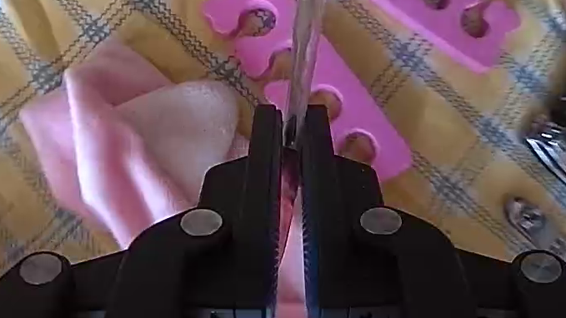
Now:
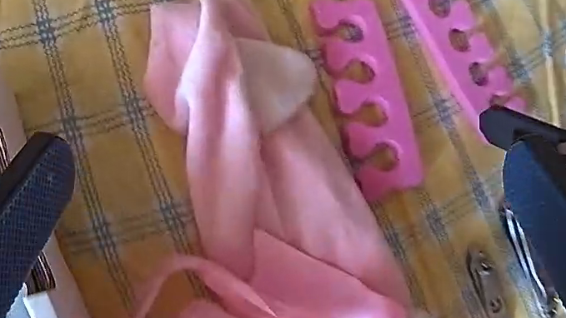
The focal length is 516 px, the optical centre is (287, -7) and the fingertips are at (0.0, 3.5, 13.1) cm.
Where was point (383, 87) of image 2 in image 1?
[322, 69]
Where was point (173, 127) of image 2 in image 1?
[102, 230]
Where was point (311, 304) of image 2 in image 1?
out of view
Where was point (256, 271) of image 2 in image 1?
out of view
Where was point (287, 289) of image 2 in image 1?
out of view
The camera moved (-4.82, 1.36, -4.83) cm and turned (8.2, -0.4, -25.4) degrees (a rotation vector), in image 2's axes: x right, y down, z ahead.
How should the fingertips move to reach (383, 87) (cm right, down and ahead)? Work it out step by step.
Same point in image 1: (322, 69)
Lens distortion: small
Without the rotation = (322, 69) rotated by (-8.2, 0.4, 25.4) degrees = (273, 153)
Shift in x = 273 - 383 = -110 px
Pixels from centre = 273 - 287 = -14 px
Depth = (focal length · move right - pixels from centre · move ahead) / shift = (516 · (-4.82) - (-14) · (-4.83)) / (-110) = (-2487.12 - 67.62) / (-110) = -2554.74 / (-110) = 23.2 cm
Right of the camera ≈ 4.4 cm
Down from the camera ≈ 4.4 cm
Offset = (right, down, depth) - fingertips = (4.4, 4.4, 23.2) - (0.0, 3.5, 13.1) = (4.4, 0.9, 10.1) cm
Between the fingers? no
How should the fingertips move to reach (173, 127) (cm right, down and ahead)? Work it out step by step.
Same point in image 1: (102, 230)
Lens distortion: too large to triangulate
Depth ≈ 18.9 cm
Right of the camera ≈ -4.4 cm
Down from the camera ≈ 5.2 cm
Offset = (right, down, depth) - fingertips = (-4.4, 5.2, 18.9) - (0.0, 3.5, 13.1) = (-4.4, 1.7, 5.8) cm
Between the fingers? no
